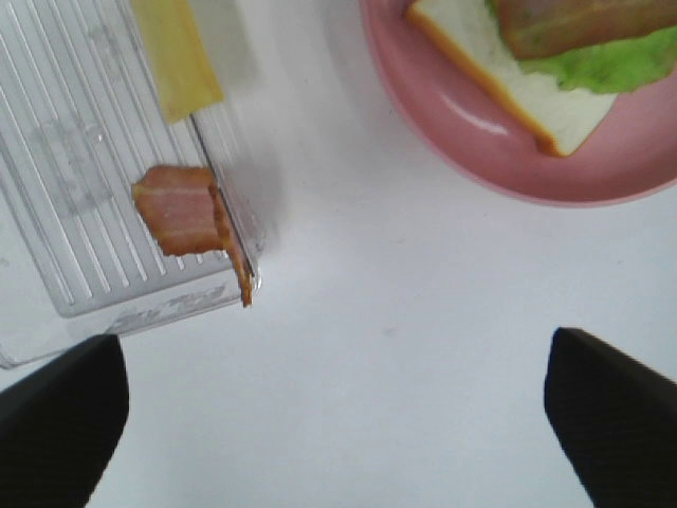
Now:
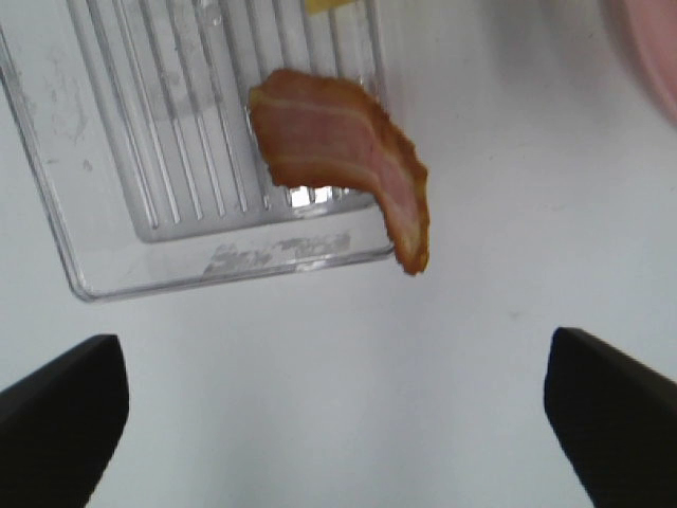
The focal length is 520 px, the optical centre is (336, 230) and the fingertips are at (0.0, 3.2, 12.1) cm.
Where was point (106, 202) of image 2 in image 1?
[27, 289]
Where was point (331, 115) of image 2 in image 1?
[201, 196]
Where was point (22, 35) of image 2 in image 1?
out of view
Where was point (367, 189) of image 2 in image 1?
[225, 247]
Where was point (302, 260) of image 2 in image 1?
[182, 311]
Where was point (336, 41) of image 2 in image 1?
[197, 140]
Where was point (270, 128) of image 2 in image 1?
[153, 212]
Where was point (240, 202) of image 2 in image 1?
[140, 274]
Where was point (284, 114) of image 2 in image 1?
[162, 200]
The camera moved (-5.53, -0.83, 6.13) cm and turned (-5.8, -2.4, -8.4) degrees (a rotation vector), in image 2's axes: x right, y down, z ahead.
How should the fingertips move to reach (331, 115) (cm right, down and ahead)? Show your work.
Match in image 1: (201, 196)
Lens distortion: small
Without the rotation = (201, 196) rotated by (5.8, 2.4, 8.4) degrees = (233, 125)
Shift in x = 233 - 331 = -98 px
Pixels from centre = 233 - 336 = -103 px
Depth = (focal length × move right - pixels from centre × move ahead) / shift = (520 × (-5.53) - (-103) × 6.13) / (-98) = (-2875.6 - (-631.39)) / (-98) = -2244.21 / (-98) = 22.9 cm
Right of the camera = (x - centre x) × depth / focal length = (331 - 336) × 22.9 / 520 = -0.2 cm
Down from the camera = (y - centre y) × depth / focal length = (115 - 230) × 22.9 / 520 = -5.1 cm
From the fingertips = (right, down, depth) - fingertips = (-0.2, -5.1, 22.9) - (0.0, 3.2, 12.1) = (-0.2, -8.3, 10.8) cm
Between the fingers? no
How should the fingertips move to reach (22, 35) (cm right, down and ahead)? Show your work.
Match in image 1: out of view, so can't triangulate
Depth ≈ 22.7 cm
Right of the camera ≈ -13.5 cm
Down from the camera ≈ -8.4 cm
From the fingertips = (right, down, depth) - fingertips = (-13.5, -8.4, 22.7) - (0.0, 3.2, 12.1) = (-13.5, -11.6, 10.6) cm
Between the fingers? no
